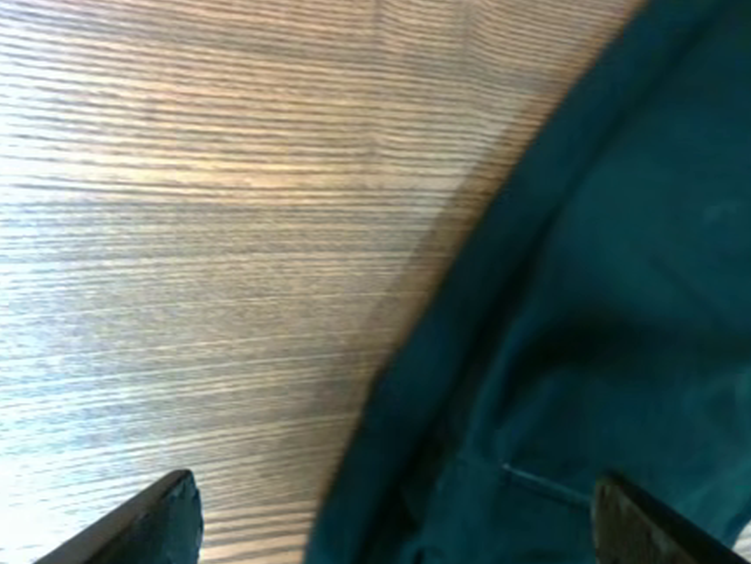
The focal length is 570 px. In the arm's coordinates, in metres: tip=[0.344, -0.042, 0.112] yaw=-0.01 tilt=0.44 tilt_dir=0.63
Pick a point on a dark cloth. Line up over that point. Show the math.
Dark cloth: pixel (708, 206)
Where the gripper would land: (279, 323)
Offset right in the picture: about 0.208 m
Offset up in the picture: about 0.041 m
Picture right, in the arm's axes = (cos(yaw), sin(yaw)) = (cos(-0.01), sin(-0.01)) = (1.000, -0.010)
Picture up, in the arm's axes = (-sin(yaw), cos(yaw)) = (0.010, 1.000)
Move = offset right * picture right + offset up * picture up = 0.208 * (1.000, -0.010) + 0.041 * (0.010, 1.000) = (0.208, 0.039) m
New position = tip + move = (0.344, -0.042) + (0.208, 0.039) = (0.552, -0.003) m
Distance to move = sqrt(0.208^2 + 0.039^2) = 0.212 m
Lined up before the move (within 0.02 m)? 0.212 >= 0.02, so no
